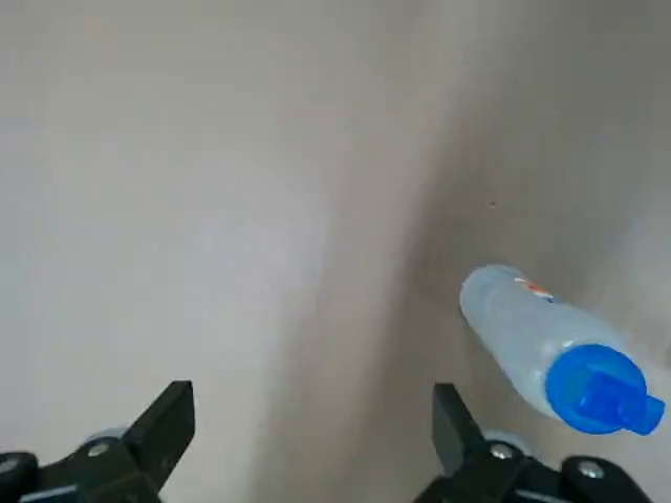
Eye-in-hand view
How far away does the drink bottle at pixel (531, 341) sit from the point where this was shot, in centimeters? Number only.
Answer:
32.6
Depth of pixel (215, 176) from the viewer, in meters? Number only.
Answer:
0.512
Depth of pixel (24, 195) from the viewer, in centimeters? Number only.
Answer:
53.4
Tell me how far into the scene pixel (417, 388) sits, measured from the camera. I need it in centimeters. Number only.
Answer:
54.3
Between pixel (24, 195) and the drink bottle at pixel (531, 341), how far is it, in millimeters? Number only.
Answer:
625
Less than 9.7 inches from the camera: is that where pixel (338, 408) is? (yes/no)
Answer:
no
